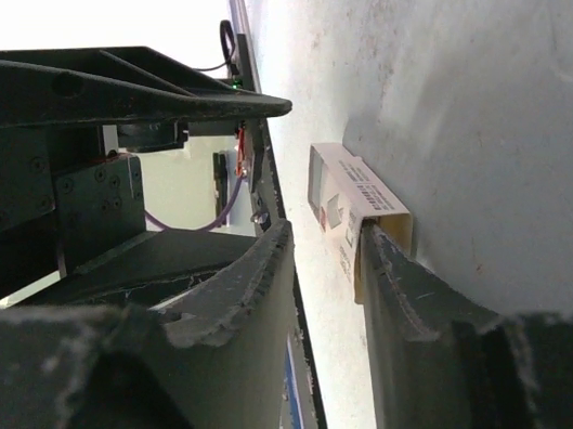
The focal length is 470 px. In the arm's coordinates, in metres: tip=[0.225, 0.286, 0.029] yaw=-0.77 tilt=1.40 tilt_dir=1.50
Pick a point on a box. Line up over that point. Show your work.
Box: pixel (350, 196)
Where the gripper would land: (397, 222)
Gap right in the picture ≈ -0.003 m
Gap up in the picture ≈ 0.009 m
Picture right, in the arm's axes = (cos(yaw), sin(yaw)) = (cos(-0.77), sin(-0.77)) = (0.718, -0.696)
Picture up, in the arm's axes = (-sin(yaw), cos(yaw)) = (0.696, 0.718)
Move = gap right × picture right + gap up × picture up = -0.003 × (0.718, -0.696) + 0.009 × (0.696, 0.718) = (0.004, 0.009) m
Target = tip + move = (0.225, 0.286) + (0.004, 0.009) = (0.229, 0.295) m
Distance to move = √(0.004² + 0.009²) = 0.010 m
Lined up before moving (within 0.02 m)? 0.010 < 0.02, so yes
